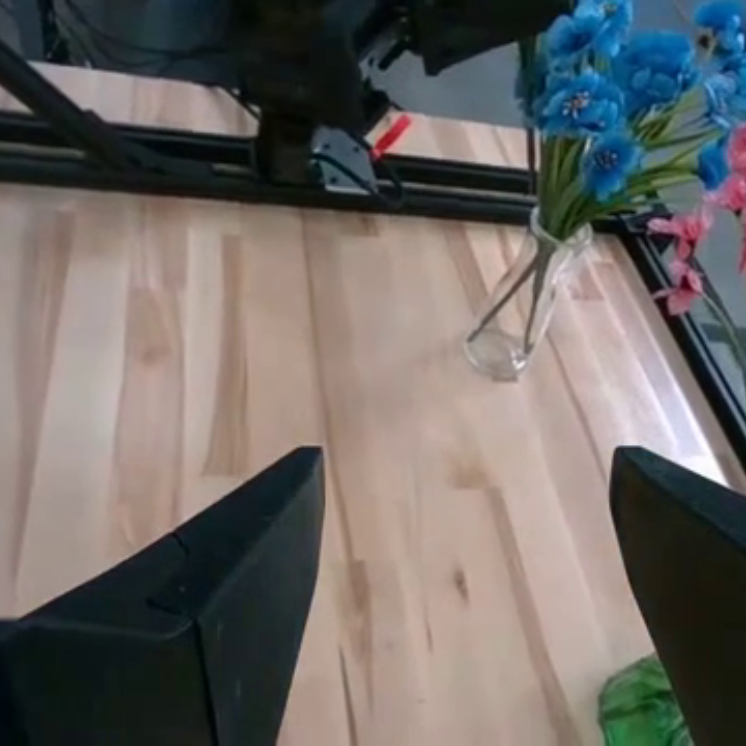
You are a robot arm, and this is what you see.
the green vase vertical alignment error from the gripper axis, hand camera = down 26.7 centimetres
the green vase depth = 39.0 centimetres
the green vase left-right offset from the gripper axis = right 11.6 centimetres
